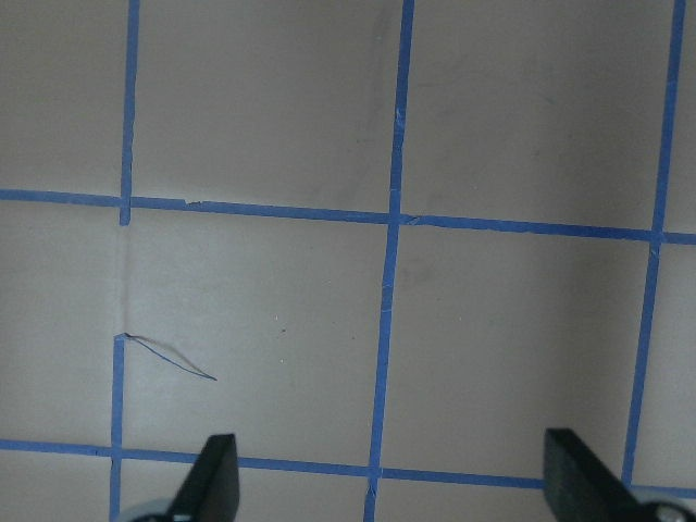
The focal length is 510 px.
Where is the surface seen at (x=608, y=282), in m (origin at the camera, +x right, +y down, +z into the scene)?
(0.235, 0.019, 0.460)

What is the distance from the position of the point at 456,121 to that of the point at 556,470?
14.33 inches

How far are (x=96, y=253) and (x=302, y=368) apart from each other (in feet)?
0.715

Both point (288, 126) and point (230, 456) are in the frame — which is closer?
point (230, 456)

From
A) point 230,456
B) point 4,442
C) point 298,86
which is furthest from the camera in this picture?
point 4,442

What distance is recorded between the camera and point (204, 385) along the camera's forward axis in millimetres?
475

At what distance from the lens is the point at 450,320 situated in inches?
18.33

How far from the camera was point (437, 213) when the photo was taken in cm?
45.7

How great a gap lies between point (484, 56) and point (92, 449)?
514mm

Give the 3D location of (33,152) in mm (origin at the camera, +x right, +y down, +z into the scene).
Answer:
(-289, -99, 459)

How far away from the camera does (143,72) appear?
0.451m

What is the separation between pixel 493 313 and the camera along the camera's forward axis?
18.28 inches

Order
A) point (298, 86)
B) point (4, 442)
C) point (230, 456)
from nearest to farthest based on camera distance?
1. point (230, 456)
2. point (298, 86)
3. point (4, 442)

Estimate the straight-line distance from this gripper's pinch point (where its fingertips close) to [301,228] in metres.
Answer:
0.318

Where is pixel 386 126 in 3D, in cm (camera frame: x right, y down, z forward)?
(3.2, -12.0, 45.1)

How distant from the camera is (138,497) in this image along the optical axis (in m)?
0.486

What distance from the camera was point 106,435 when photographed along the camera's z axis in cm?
48.1

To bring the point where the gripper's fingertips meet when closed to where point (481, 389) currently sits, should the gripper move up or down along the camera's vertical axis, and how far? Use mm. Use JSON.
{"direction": "down", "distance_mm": 62}

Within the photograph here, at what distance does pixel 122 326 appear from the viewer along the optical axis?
0.472 m

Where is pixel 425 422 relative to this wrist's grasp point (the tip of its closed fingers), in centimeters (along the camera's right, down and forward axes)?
(5.9, 9.4, 31.4)

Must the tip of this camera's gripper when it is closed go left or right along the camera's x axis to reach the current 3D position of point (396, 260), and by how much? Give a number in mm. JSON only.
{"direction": "right", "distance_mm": 30}

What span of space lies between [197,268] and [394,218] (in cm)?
18.6

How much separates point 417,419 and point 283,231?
0.706 feet

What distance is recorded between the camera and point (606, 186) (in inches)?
17.82

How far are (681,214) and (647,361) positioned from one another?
0.450ft

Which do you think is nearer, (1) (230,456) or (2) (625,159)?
(1) (230,456)
